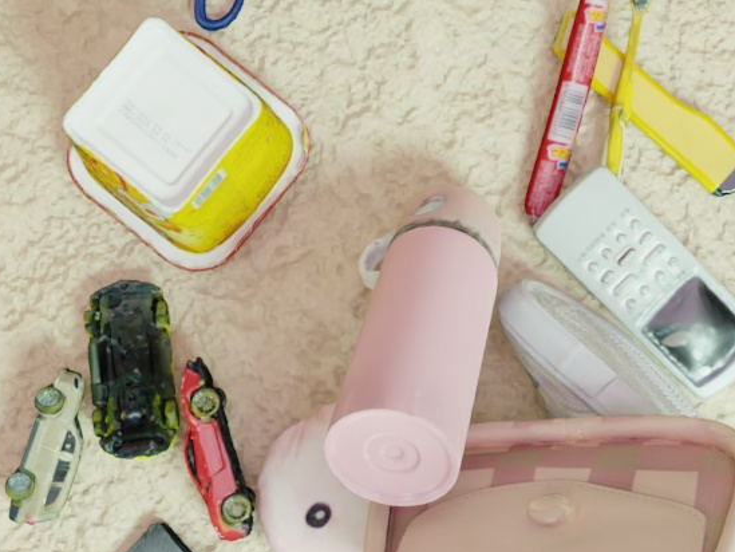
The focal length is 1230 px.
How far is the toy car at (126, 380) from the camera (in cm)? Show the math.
Opposite edges: (126, 280), (138, 459)
Actual size across the line of sight ≈ 10.3 cm
Apparent size = √((138 - 126)² + (459 - 280)²) = 179 px
Depth = focal length · actual size / apparent size = 1230 · 10.3 / 179 = 70.8 cm
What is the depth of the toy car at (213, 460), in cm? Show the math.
Opposite edges: (186, 364), (238, 539)
Actual size across the line of sight ≈ 10.4 cm
Apparent size = √((238 - 186)² + (539 - 364)²) = 183 px
Depth = focal length · actual size / apparent size = 1230 · 10.4 / 183 = 69.9 cm
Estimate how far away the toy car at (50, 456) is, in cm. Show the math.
Opposite edges: (78, 371), (26, 523)
Actual size across the line of sight ≈ 9.2 cm
Apparent size = √((78 - 26)² + (523 - 371)²) = 161 px
Depth = focal length · actual size / apparent size = 1230 · 9.2 / 161 = 70.3 cm
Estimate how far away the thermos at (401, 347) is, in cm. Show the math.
Opposite edges: (451, 187), (387, 506)
Actual size across the line of sight ≈ 17.2 cm
Apparent size = √((451 - 387)² + (506 - 187)²) = 325 px
Depth = focal length · actual size / apparent size = 1230 · 17.2 / 325 = 65.1 cm
